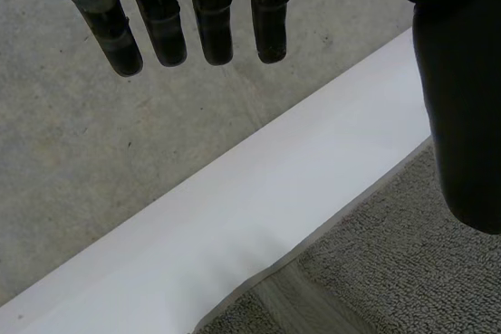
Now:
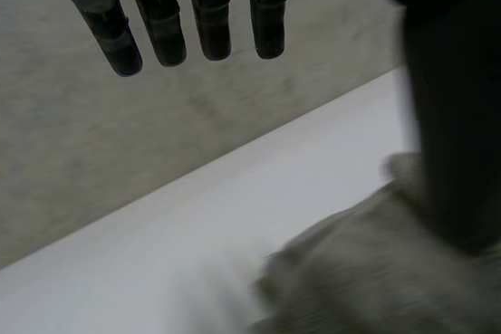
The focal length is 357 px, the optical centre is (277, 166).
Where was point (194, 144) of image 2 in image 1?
[242, 111]
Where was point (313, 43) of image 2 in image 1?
out of view
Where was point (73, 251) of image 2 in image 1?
[149, 229]
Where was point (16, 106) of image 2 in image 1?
[64, 87]
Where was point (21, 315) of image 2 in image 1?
[129, 293]
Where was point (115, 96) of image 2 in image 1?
[160, 67]
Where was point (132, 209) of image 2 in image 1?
[195, 183]
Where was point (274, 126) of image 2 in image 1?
[317, 85]
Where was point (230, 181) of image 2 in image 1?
[300, 140]
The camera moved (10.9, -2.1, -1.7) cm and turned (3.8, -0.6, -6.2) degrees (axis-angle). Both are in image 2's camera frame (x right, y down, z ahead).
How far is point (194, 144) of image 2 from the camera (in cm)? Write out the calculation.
Match in image 1: (242, 111)
Lens distortion: small
With the camera's turn undone = (242, 111) rotated by (-3.8, 0.6, 6.2) degrees = (251, 132)
Parallax in x = 251 - 194 = 57 px
Pixels from centre = 251 - 277 = -26 px
Depth = (focal length * move right - pixels from centre * move ahead) / parallax = (357 * 10.9 - (-26) * (-1.7)) / 57 = (3891.3 - 44.2) / 57 = 3847.1 / 57 = 67.5 cm
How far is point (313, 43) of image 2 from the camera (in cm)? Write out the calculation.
Match in image 1: out of view, so can't triangulate
Depth: about 75.0 cm
